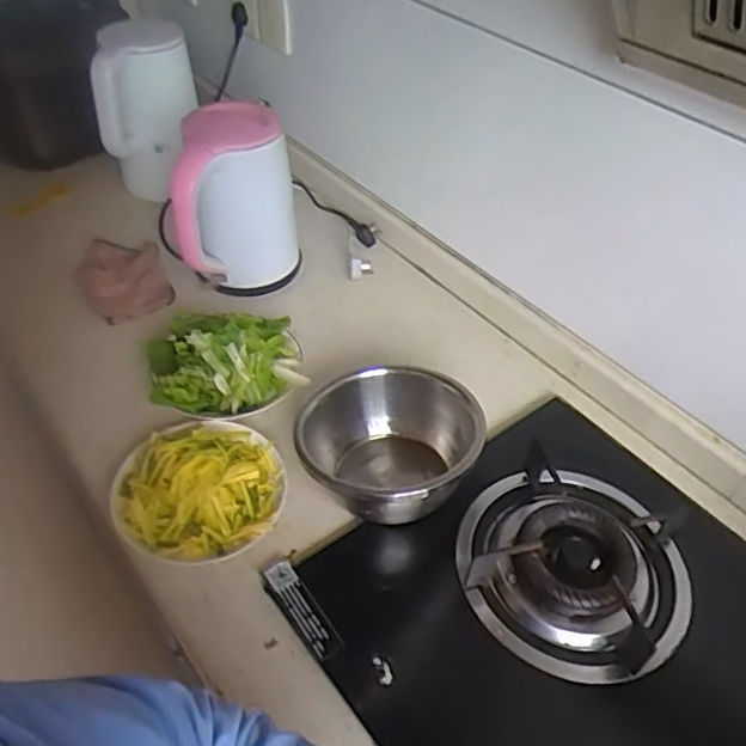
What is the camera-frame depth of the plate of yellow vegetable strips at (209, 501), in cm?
71.1
